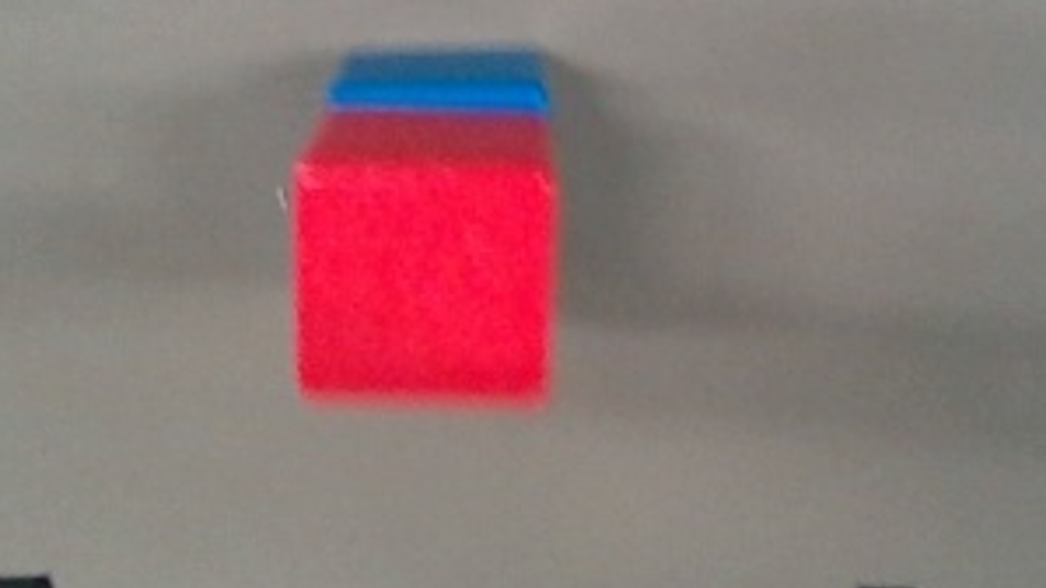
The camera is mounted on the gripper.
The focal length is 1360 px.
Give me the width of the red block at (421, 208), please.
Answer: 4.9 centimetres
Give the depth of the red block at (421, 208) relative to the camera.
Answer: 25.7 centimetres
